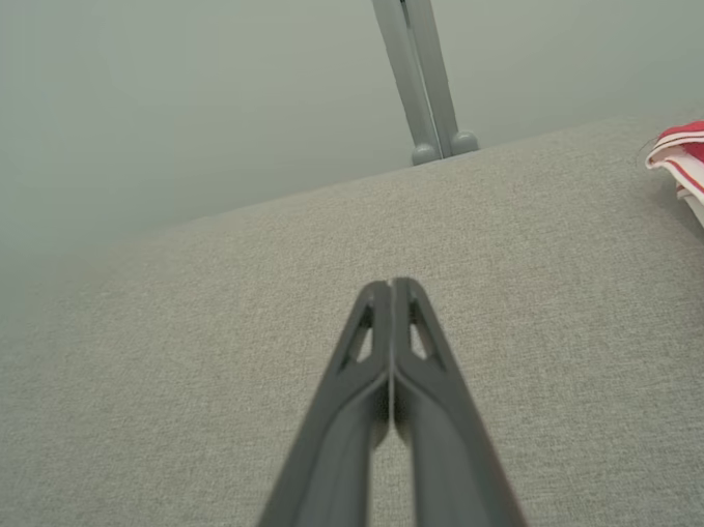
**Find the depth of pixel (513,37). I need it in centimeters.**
56.4 cm.

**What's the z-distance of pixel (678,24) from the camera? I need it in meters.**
0.528 m.

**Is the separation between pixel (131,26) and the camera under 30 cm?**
Nope.

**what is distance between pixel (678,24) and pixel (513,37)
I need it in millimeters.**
175 mm.

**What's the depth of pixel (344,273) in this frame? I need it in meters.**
0.369 m.

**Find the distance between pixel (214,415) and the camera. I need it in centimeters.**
30.9 cm.

